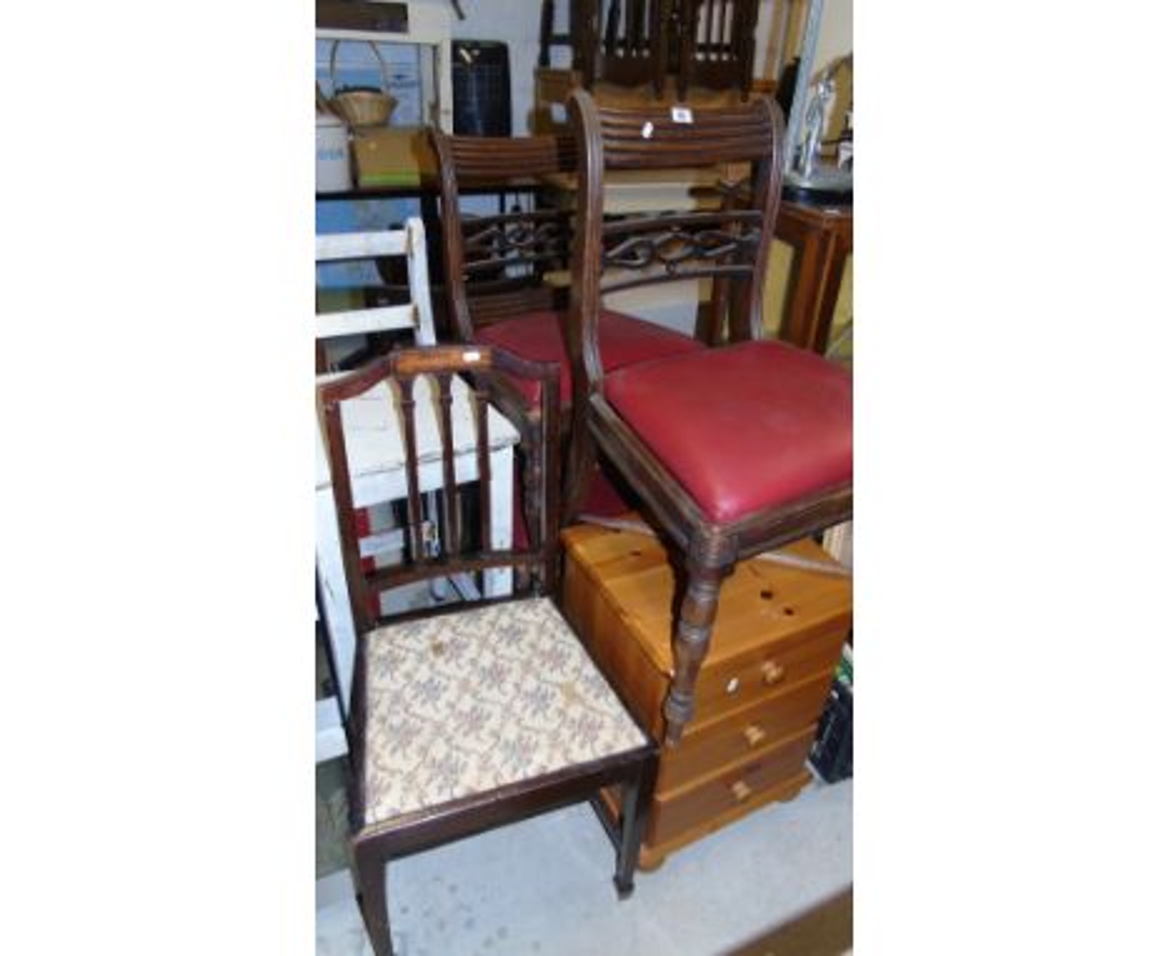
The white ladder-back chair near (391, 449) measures 0.4 metres across.
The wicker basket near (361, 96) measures 0.2 metres across.
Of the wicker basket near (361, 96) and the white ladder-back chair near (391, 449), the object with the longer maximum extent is the white ladder-back chair.
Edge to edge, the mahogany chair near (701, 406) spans 0.4 metres.
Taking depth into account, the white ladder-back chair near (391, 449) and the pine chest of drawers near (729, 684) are 0.7 metres apart.
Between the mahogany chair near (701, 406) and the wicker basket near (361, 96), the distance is 2.0 metres.
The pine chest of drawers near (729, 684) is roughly 0.4 metres across.
